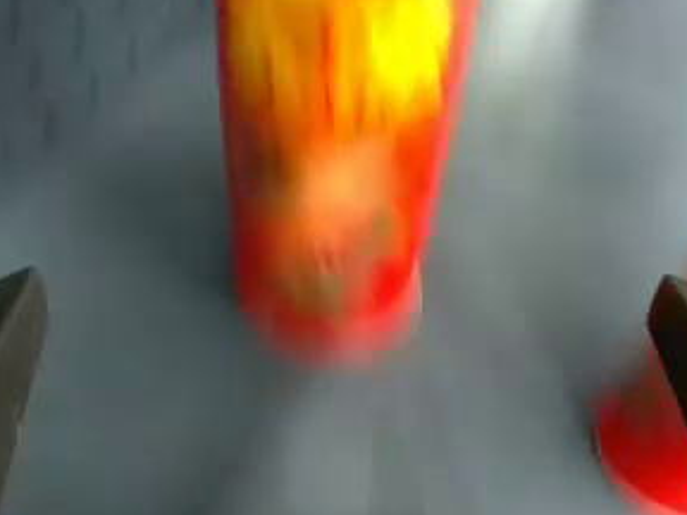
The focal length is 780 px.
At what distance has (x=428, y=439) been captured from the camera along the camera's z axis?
24.4 cm

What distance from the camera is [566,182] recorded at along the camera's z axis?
316 millimetres

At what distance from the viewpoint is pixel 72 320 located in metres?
0.271

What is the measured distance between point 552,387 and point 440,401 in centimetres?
3.7

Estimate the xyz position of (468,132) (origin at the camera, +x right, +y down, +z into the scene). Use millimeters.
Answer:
(51, -51, 334)

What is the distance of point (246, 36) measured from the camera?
0.184 meters

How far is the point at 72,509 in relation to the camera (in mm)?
228

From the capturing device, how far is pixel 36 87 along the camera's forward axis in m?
0.314

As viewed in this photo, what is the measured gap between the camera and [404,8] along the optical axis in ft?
0.565

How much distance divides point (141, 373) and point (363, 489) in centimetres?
8.5

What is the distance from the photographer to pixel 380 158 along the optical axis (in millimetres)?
204

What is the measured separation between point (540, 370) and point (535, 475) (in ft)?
0.124

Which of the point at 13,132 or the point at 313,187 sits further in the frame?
the point at 13,132

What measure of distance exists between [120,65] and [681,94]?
0.245 metres

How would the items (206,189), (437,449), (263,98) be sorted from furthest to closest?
(206,189)
(437,449)
(263,98)

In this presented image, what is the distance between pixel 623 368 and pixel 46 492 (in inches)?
7.55

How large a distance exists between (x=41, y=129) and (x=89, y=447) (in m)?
0.148

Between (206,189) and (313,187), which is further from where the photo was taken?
(206,189)

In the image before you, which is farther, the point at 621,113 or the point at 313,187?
the point at 621,113

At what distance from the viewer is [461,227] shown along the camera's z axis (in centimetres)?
29.9

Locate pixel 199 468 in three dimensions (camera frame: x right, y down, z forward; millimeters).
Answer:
(-46, 67, 237)

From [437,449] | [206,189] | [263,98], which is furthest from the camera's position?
[206,189]

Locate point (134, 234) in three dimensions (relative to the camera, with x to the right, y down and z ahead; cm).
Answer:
(-8.1, -0.8, 29.7)
